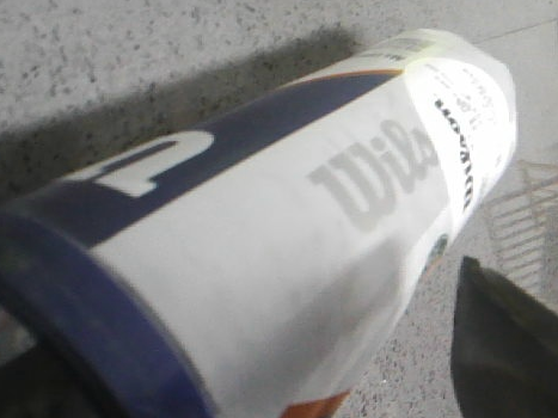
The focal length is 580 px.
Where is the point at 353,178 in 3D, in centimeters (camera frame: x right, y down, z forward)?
(1.6, -0.7, 12.8)

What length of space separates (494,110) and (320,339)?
0.399ft

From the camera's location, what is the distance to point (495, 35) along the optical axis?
1.502 ft

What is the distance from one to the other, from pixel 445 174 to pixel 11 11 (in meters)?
0.12

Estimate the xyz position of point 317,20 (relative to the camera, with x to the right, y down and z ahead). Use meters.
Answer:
(0.017, -0.083, 0.254)

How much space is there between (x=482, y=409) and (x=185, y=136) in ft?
0.25

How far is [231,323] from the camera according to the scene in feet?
0.30

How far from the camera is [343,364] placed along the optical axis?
11.6 centimetres

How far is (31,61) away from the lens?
14.7cm

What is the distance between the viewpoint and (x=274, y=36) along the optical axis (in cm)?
22.8

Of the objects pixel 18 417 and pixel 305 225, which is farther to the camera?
pixel 305 225

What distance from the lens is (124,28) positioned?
172mm

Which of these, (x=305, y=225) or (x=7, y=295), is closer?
(x=7, y=295)

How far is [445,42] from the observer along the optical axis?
20.4 centimetres

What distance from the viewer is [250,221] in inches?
4.11

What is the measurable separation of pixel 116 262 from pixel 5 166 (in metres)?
0.07

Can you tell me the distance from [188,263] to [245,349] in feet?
0.05

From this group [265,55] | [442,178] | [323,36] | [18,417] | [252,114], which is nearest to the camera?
[18,417]

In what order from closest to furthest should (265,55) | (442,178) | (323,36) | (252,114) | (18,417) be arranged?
(18,417) < (252,114) < (442,178) < (265,55) < (323,36)

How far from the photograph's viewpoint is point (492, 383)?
0.297 ft

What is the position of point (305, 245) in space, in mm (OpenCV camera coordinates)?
(5, 7, 110)

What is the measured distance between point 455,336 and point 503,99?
126 mm

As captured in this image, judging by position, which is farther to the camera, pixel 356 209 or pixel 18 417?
pixel 356 209
